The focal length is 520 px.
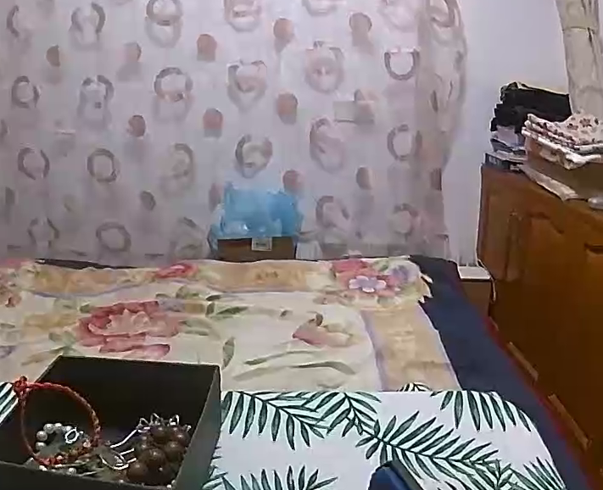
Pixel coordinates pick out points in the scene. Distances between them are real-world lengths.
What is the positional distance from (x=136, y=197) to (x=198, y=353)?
123.9 cm

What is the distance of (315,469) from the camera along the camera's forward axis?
338 mm

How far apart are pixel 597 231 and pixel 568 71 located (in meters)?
0.849

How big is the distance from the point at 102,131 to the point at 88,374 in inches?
74.32

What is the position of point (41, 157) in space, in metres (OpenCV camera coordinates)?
(-1.088, -0.408, 2.029)

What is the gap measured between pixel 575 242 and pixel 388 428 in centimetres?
138.0

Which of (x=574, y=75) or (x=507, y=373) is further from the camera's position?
(x=574, y=75)

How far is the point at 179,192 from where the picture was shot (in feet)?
7.028

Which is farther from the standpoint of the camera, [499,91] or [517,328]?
[499,91]

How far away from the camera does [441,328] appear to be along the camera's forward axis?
1.205 m

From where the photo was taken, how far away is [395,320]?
1.243 m

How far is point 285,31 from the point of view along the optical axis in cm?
201.2

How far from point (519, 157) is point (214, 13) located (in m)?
1.320

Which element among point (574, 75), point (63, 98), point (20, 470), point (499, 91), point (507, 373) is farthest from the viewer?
point (499, 91)

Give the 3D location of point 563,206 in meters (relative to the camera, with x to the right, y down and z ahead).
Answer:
(0.875, -0.152, 1.570)

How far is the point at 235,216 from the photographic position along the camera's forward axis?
2140mm

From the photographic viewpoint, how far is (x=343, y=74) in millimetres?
2064

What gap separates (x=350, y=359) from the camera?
1047mm

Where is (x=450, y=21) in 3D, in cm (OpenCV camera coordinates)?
(67.6, -93.8, 201.6)

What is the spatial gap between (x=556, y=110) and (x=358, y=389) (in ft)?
5.061

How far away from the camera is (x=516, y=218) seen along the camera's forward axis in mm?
1923

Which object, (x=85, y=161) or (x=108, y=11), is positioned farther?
(x=85, y=161)

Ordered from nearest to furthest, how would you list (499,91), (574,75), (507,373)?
1. (507,373)
2. (574,75)
3. (499,91)
